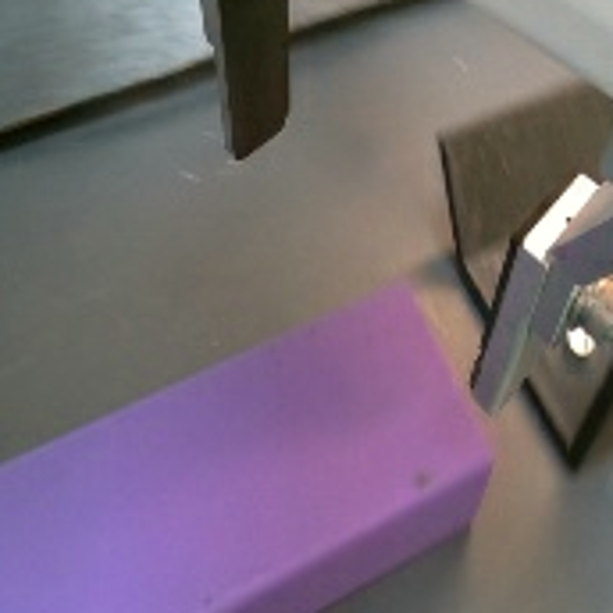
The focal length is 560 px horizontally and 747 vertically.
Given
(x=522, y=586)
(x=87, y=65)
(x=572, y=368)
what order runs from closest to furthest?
(x=522, y=586)
(x=572, y=368)
(x=87, y=65)

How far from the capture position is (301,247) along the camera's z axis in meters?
0.25

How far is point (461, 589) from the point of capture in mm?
175

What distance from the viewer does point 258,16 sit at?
0.16 metres

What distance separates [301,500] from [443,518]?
4.7 centimetres

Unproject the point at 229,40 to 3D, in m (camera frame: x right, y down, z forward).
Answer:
(-0.021, -0.055, 0.158)

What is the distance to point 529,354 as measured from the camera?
0.13 metres

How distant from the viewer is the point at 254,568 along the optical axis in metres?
0.15

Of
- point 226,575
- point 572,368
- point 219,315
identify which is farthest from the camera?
point 219,315

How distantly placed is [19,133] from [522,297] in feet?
0.86

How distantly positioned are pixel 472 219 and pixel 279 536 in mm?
132

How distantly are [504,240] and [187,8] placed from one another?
18.7cm

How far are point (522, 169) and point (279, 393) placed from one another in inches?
5.21

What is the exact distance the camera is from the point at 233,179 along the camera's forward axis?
0.27 meters

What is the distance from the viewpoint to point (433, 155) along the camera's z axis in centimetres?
27.5

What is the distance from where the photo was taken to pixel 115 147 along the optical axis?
28.8cm

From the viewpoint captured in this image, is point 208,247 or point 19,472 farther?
point 208,247

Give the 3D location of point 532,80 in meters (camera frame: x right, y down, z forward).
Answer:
(0.122, -0.091, 0.300)

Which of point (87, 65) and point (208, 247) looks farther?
point (87, 65)

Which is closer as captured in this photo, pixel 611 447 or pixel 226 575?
pixel 226 575

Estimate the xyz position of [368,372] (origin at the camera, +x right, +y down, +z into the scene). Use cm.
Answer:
(2.0, 1.6, 17.4)

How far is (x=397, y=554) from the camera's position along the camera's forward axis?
0.563 feet
